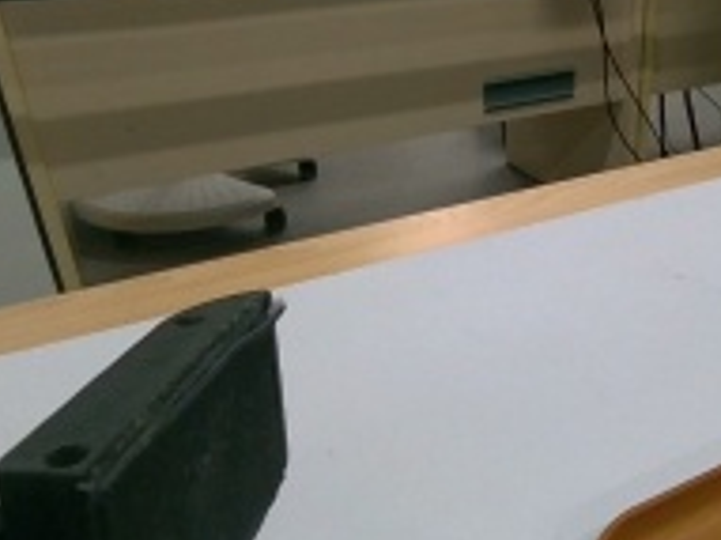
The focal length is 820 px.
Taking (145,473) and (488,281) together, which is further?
(488,281)

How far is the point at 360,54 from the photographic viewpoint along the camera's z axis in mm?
1447

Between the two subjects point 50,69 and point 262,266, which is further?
point 50,69

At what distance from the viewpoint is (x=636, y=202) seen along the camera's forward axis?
49.2cm

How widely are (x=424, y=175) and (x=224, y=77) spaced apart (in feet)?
3.067

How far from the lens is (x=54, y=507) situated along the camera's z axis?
0.216 ft

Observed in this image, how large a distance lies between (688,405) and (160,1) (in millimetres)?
1191

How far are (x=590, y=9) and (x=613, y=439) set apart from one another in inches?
55.34

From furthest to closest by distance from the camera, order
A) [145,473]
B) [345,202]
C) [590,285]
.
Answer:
[345,202]
[590,285]
[145,473]

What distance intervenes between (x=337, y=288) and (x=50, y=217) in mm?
1076

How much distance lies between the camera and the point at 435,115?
5.059 feet

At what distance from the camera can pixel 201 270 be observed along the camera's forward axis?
0.495 meters

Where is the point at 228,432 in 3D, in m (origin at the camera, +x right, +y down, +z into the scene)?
(-0.013, 0.016, 0.085)

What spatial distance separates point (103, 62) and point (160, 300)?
0.970 metres

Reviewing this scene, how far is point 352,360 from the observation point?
364mm

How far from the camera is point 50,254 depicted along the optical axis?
4.643 feet

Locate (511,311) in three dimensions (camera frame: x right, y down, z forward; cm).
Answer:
(7.3, 2.0, 38.7)

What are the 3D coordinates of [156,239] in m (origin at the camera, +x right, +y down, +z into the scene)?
(-0.445, -0.068, 1.980)

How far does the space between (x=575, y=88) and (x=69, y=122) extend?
908 millimetres

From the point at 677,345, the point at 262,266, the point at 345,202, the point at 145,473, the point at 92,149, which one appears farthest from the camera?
the point at 345,202

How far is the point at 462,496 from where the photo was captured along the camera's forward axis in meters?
0.279

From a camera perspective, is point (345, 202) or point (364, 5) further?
point (345, 202)

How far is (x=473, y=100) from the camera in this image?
1551 mm
